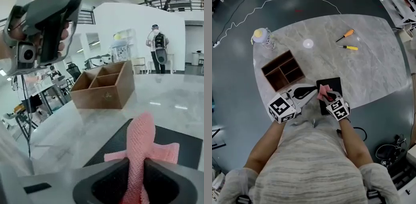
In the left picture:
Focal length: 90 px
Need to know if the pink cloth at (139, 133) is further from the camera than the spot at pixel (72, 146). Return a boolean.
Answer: False
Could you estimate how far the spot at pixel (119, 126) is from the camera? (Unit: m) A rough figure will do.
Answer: The z-distance from the camera to the spot at pixel (119, 126) is 0.21 m.
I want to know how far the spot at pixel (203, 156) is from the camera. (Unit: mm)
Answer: The z-distance from the camera to the spot at pixel (203, 156) is 65 mm.
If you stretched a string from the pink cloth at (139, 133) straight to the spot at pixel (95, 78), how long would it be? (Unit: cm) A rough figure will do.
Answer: Measured in 3D, the distance from the pink cloth at (139, 133) to the spot at pixel (95, 78) is 26 cm.
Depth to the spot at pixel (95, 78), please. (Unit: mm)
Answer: The camera sees the spot at pixel (95, 78) at a depth of 322 mm.
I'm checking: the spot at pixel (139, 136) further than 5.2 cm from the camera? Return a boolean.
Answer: True
